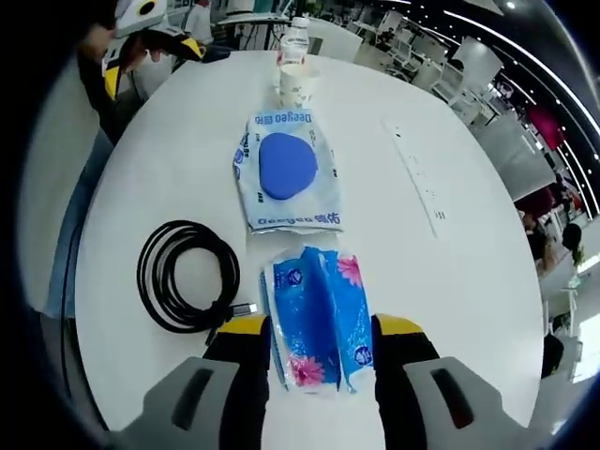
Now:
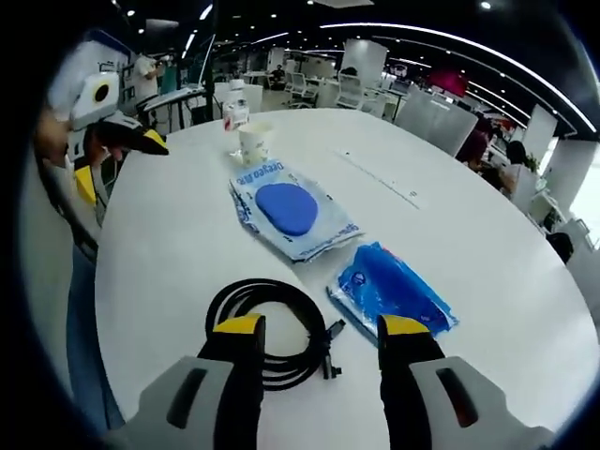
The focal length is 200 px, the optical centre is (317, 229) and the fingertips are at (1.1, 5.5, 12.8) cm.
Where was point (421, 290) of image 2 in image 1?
[337, 333]
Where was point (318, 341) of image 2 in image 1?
[217, 310]
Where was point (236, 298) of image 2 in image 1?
[179, 235]
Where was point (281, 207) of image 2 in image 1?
[277, 162]
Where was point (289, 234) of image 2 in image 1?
[266, 193]
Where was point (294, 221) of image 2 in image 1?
[279, 183]
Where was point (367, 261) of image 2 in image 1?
[311, 265]
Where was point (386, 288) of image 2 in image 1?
[312, 305]
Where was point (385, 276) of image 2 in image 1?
[317, 292]
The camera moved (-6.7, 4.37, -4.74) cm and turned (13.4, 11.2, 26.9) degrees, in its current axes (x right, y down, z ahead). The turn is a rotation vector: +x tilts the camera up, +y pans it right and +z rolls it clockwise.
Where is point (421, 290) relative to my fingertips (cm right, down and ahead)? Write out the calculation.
Match in image 1: (337, 333)
Lens distortion: noticeable, but triangulation still works here
Corrected for the turn = (337, 333) rotated by (-13.4, -11.2, -26.9) degrees = (362, 381)
Parallax in y = 381 - 290 = 91 px
Pixels from centre = 381 - 229 = 152 px
Depth = (focal length * move down - pixels from centre * move ahead) / parallax = (200 * 4.37 - 152 * (-4.74)) / 91 = (874 - (-720.48)) / 91 = 1594.48 / 91 = 17.5 cm
Right of the camera ≈ 10.4 cm
Down from the camera ≈ 6.2 cm
From the fingertips = (right, down, depth) - fingertips = (10.4, 6.2, 17.5) - (1.1, 5.5, 12.8) = (9.3, 0.7, 4.7) cm
Would the fingertips close on that exact spot? no
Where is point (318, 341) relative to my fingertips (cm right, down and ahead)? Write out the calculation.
Match in image 1: (217, 310)
Lens distortion: too large to triangulate
Depth by eye ≈ 16.2 cm
Right of the camera ≈ 0.0 cm
Down from the camera ≈ 10.3 cm
From the fingertips = (right, down, depth) - fingertips = (0.0, 10.3, 16.2) - (1.1, 5.5, 12.8) = (-1.1, 4.8, 3.4) cm
Would the fingertips close on that exact spot? no
